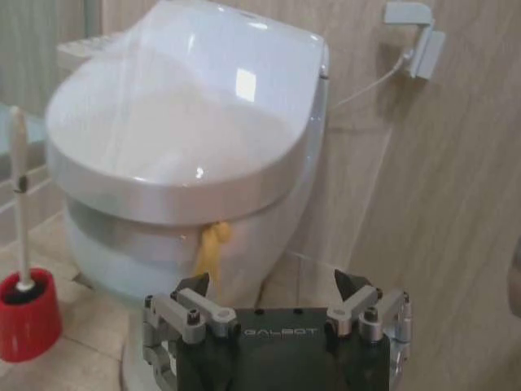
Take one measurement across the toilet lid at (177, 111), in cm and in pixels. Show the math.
Real size ~ 33.0 cm
Endpoints: (56, 92), (305, 133)
Apparent size = sqrt((305 - 56)**2 + (133 - 92)**2) = 252 px
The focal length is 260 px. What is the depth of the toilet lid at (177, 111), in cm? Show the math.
Distance = focal length * real size / apparent size = 260 * 33.0 / 252 = 34.0 cm
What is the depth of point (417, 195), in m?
0.703
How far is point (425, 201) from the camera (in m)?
0.658
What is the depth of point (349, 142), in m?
0.900
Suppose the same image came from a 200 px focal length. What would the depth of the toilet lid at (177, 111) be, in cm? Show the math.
Distance = focal length * real size / apparent size = 200 * 33.0 / 252 = 26.2 cm
